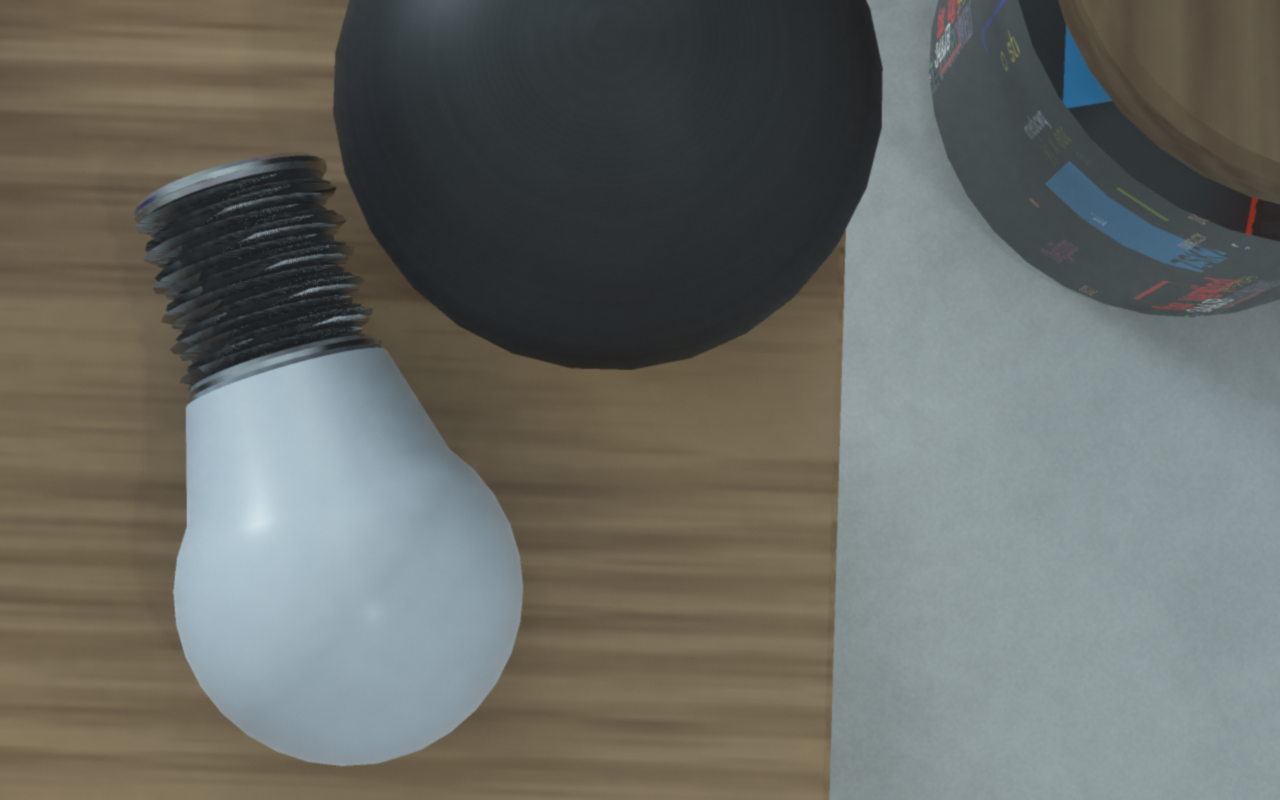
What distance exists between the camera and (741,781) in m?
0.321

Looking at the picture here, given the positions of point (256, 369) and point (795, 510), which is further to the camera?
point (795, 510)

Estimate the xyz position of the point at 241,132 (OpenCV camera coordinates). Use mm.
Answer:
(-54, -36, 328)

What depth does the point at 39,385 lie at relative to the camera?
1.064ft

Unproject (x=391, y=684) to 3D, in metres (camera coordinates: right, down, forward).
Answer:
(-0.029, 0.033, 0.283)

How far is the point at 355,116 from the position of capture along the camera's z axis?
28.0 centimetres

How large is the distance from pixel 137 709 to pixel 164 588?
16 millimetres

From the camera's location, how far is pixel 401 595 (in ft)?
0.923

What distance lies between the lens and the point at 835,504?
0.325 meters

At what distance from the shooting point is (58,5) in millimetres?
329

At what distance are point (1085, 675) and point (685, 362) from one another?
4.55 inches

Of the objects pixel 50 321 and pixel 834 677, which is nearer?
pixel 50 321

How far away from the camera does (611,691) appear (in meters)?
0.322

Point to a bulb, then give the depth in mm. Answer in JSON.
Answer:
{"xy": [317, 486], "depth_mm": 285}

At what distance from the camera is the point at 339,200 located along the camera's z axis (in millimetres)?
327

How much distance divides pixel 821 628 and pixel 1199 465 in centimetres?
11.1

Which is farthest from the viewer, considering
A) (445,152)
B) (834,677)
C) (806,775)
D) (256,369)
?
(834,677)

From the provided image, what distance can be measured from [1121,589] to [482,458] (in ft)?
0.434
